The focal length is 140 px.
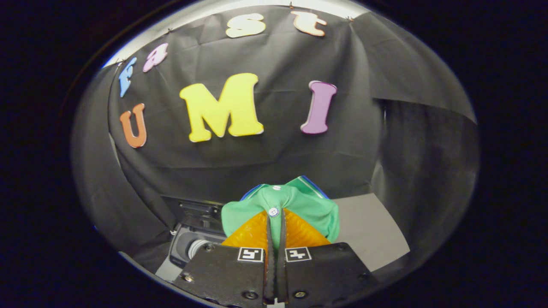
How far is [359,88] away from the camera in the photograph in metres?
0.498

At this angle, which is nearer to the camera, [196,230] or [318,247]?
[318,247]

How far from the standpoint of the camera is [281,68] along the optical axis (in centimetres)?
46.4

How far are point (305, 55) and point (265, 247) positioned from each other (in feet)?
2.278

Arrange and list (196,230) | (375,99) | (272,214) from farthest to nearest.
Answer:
(375,99) > (196,230) > (272,214)

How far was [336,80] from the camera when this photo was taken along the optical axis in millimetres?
497

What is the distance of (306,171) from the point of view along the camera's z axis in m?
0.727

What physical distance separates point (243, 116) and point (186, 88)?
0.335 m

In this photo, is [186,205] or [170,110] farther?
[170,110]

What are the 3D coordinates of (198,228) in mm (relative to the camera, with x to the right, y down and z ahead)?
(-347, 364, 442)

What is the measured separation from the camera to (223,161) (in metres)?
0.650

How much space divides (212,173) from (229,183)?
11.5 centimetres

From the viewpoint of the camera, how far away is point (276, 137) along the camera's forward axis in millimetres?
618

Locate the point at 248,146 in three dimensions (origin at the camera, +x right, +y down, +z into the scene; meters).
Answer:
(-0.137, -0.048, 0.626)

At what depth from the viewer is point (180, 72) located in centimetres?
40.0

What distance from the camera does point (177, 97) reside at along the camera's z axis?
463mm

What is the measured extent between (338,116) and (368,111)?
17.4cm

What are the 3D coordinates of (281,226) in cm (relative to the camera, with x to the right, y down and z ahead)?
(0.3, 6.8, 10.0)

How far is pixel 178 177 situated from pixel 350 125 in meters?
1.027

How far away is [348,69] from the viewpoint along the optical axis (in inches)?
18.19

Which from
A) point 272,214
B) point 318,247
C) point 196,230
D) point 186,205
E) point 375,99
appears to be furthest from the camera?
point 375,99

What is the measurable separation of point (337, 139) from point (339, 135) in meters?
0.025

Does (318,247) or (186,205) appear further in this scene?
(186,205)
